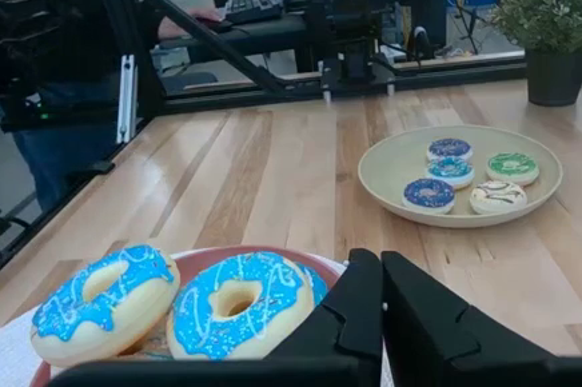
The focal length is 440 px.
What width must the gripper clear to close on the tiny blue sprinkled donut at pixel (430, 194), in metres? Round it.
0.05 m
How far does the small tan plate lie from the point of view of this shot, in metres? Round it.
0.49 m
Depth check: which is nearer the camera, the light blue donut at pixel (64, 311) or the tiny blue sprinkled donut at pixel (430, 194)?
The light blue donut
